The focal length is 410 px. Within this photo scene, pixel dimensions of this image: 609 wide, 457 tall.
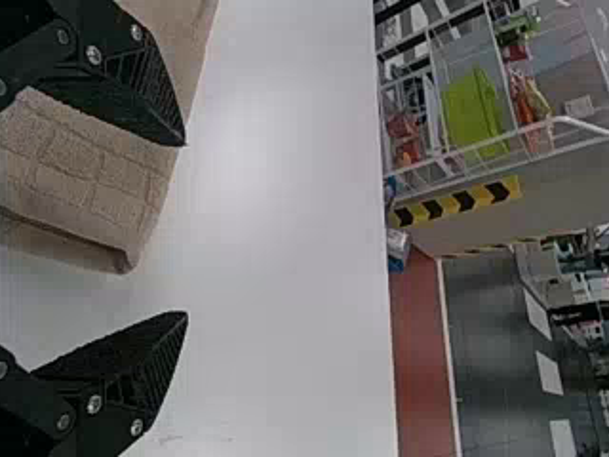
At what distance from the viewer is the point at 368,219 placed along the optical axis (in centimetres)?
57.0

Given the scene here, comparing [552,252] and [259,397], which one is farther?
[552,252]

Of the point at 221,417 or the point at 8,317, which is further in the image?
the point at 221,417

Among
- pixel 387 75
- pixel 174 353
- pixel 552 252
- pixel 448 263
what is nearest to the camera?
pixel 174 353

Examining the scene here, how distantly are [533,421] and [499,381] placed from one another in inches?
54.27

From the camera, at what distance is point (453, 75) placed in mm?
1992

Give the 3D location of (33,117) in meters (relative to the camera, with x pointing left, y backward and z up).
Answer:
(0.156, -0.251, 0.064)

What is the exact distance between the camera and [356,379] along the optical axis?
45.4 cm

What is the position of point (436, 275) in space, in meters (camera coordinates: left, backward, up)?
(-1.075, -3.277, -0.379)

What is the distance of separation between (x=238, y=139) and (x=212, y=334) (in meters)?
0.181

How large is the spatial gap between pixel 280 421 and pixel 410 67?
2.889 meters

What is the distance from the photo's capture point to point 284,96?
476 millimetres

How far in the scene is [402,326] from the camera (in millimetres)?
2612

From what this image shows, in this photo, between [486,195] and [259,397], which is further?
[486,195]

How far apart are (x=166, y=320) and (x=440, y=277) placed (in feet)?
11.127

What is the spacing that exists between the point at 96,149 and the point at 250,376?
0.659ft

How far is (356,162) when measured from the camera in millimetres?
583

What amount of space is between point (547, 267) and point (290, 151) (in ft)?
22.871

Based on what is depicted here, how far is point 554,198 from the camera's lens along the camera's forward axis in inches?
88.29

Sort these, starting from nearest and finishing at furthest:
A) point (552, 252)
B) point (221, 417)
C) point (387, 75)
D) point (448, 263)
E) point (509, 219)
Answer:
1. point (221, 417)
2. point (509, 219)
3. point (387, 75)
4. point (448, 263)
5. point (552, 252)

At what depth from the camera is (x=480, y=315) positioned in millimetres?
3981

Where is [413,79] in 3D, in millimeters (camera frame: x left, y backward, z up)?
(-646, -2382, 883)

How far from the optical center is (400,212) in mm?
2535
